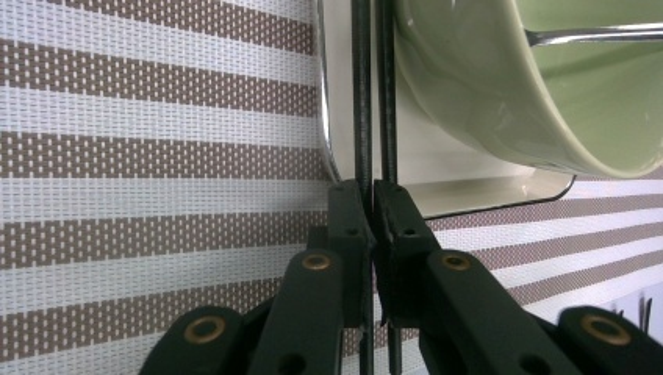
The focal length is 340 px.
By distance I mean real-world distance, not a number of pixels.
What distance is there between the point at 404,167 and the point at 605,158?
67 mm

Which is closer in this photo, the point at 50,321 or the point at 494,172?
the point at 50,321

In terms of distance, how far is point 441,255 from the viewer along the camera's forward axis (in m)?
0.074

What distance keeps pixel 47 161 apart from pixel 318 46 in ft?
0.250

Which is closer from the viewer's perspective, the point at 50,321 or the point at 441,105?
the point at 50,321

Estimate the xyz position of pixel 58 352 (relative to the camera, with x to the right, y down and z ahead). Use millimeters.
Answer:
(-72, 43, 88)

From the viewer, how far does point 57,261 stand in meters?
0.088

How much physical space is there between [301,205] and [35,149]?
0.075m

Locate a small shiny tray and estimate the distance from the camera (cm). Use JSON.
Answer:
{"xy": [437, 167], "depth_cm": 14.9}

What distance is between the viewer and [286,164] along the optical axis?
0.118m

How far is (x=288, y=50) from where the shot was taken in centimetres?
11.8

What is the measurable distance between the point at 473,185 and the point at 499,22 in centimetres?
9.5

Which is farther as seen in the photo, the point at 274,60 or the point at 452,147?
the point at 452,147

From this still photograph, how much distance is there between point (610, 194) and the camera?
0.233 m

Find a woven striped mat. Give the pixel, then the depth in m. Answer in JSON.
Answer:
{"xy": [157, 124], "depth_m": 0.099}

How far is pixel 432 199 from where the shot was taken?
141 millimetres

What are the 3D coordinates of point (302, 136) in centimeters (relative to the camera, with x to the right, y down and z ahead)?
(-1.1, -1.8, 12.1)

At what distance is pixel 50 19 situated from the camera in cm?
8.7

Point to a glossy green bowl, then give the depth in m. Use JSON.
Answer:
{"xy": [501, 86], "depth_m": 0.085}

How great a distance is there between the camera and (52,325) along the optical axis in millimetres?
88
